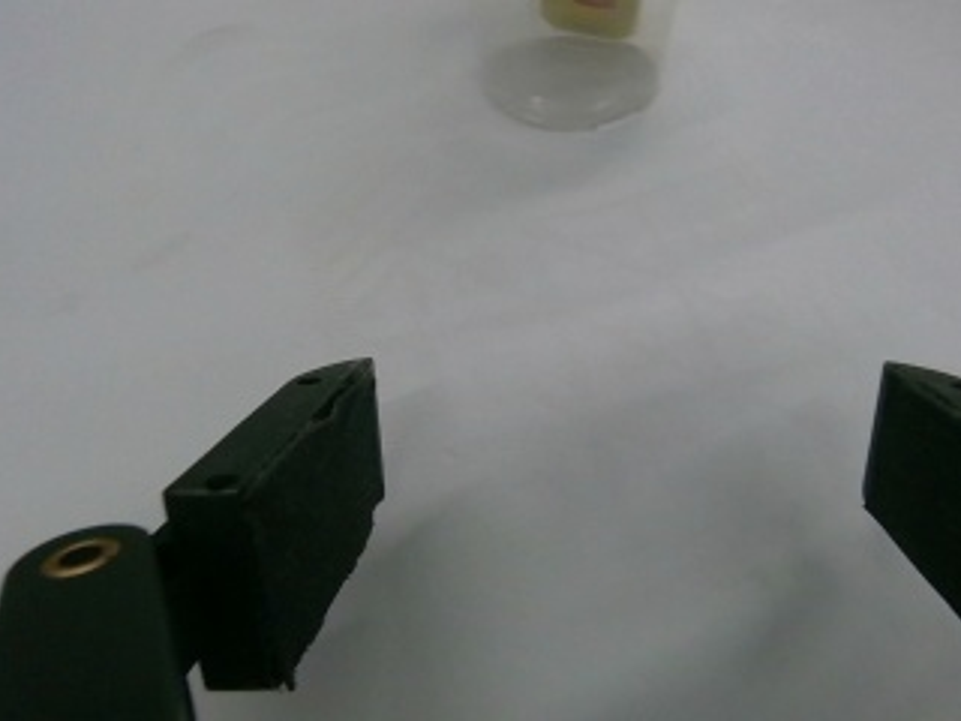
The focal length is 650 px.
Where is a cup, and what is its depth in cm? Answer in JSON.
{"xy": [572, 61], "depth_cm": 18.7}
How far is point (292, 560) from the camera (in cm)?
6.9
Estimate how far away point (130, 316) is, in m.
0.14
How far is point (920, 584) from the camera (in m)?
0.11
